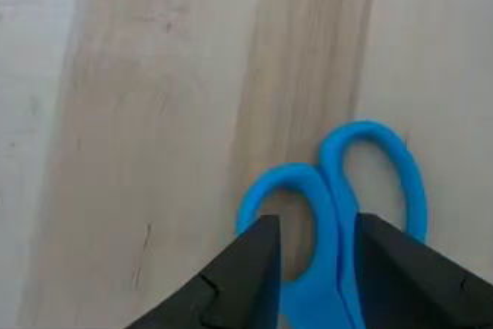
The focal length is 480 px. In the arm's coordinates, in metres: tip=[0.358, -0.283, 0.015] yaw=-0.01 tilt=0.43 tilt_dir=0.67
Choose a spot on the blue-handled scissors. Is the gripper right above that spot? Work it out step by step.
Blue-handled scissors: pixel (319, 297)
Going straight down, the gripper lands at: (285, 212)
Offset right in the image ≈ 0.008 m
Offset up in the image ≈ -0.023 m
Image right, in the arm's axes = (cos(yaw), sin(yaw)) = (cos(-0.01), sin(-0.01)) = (1.000, -0.010)
Image up, in the arm's axes = (-sin(yaw), cos(yaw)) = (0.010, 1.000)
Move = offset right × image right + offset up × image up = 0.008 × (1.000, -0.010) + (-0.023) × (0.010, 1.000) = (0.008, -0.023) m
Goal = tip + move = (0.358, -0.283) + (0.008, -0.023) = (0.366, -0.306) m
Distance to move = √(0.008² + (-0.023)²) = 0.024 m
Lined up (within 0.02 m)? 0.024 ≥ 0.02, so no
